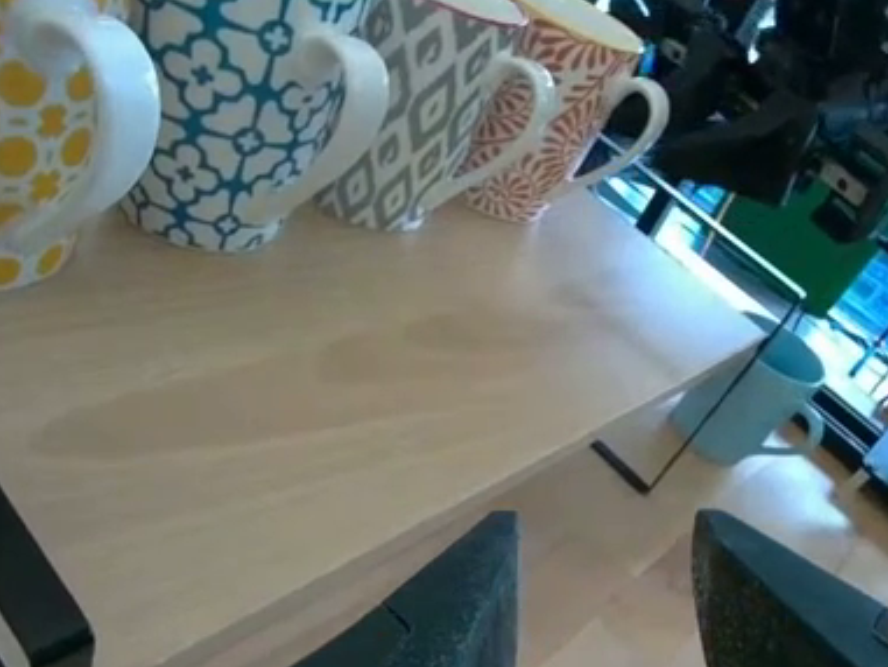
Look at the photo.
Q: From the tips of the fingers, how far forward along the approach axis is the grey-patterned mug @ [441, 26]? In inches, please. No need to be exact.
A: 9
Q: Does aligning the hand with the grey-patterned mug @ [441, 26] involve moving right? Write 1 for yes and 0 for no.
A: 0
